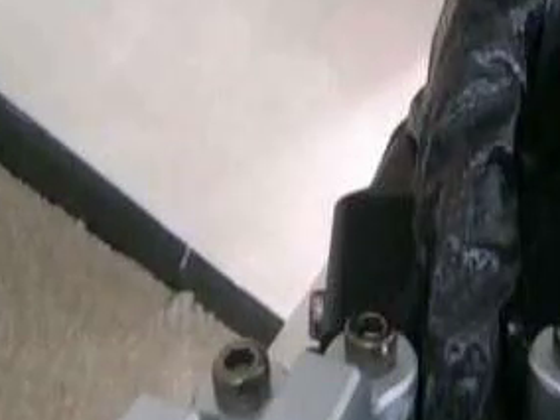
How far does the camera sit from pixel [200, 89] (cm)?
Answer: Pixel [200, 89] sits about 48.2cm away.
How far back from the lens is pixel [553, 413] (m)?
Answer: Maybe 0.081m.
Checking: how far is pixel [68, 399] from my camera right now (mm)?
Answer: Estimated at 578mm.
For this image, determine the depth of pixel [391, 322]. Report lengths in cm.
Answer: I'd estimate 9.7cm.
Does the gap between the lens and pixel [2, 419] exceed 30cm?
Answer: Yes.
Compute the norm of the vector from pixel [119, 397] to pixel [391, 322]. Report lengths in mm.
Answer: Somewhere around 561mm.
